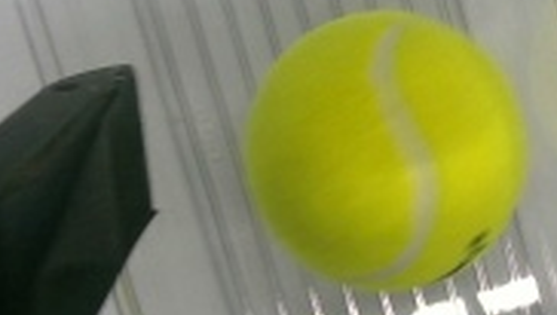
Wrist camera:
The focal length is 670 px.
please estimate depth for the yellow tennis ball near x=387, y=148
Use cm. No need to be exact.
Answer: 13 centimetres or so.
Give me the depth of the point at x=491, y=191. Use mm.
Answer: Maybe 132 millimetres.
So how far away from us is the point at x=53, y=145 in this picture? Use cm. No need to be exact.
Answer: It's roughly 8 centimetres from the lens.
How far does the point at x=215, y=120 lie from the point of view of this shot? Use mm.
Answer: Close to 200 millimetres.
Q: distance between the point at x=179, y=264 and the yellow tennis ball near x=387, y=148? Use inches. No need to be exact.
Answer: roughly 4 inches
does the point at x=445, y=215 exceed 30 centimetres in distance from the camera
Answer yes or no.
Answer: no
